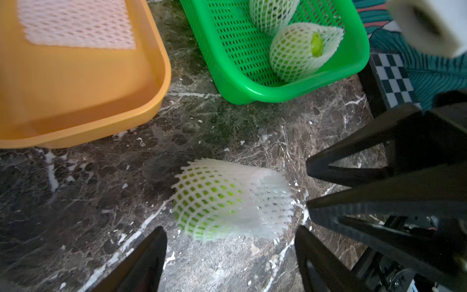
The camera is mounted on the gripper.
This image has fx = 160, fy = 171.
Measured only along the gripper's pointing direction, how far away from the fingertips is the green basket near <252, 93>, in cm? Answer: 10.0 centimeters.
Tell me the along-axis distance from the gripper's tips to the orange tray near <101, 126>. In cm, please. Answer: 6.6 centimeters.
As the gripper's camera sees it, which way, up or down, to aim at the orange tray near <101, 126>? Answer: Up.
